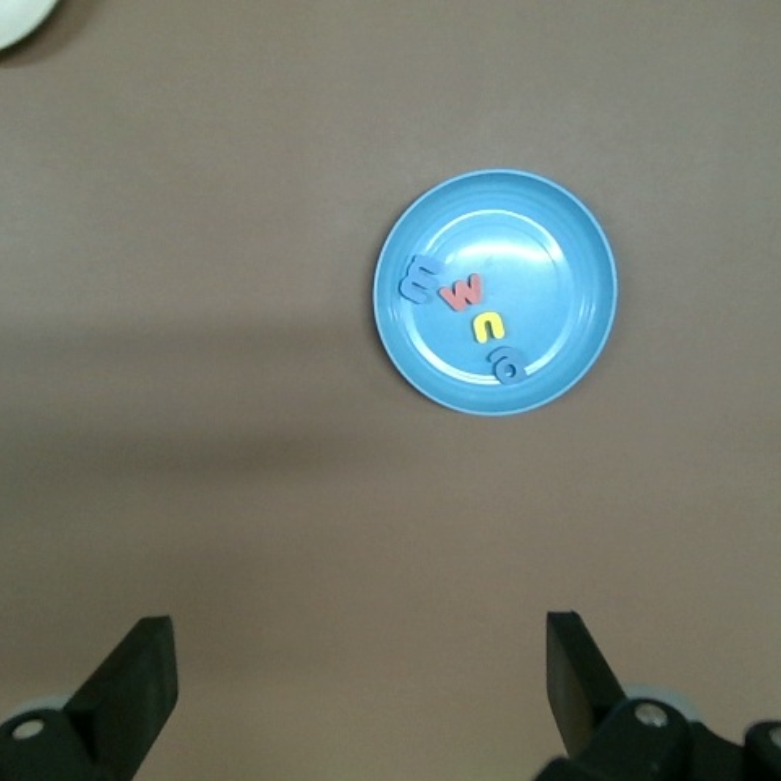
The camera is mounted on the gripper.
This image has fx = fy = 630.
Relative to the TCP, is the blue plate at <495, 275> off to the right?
Yep.
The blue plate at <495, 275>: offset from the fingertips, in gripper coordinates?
Right: 9.1 cm; up: 11.5 cm; forward: 37.7 cm.
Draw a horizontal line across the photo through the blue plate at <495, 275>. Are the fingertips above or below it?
Below.
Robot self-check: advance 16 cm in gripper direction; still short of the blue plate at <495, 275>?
Yep.
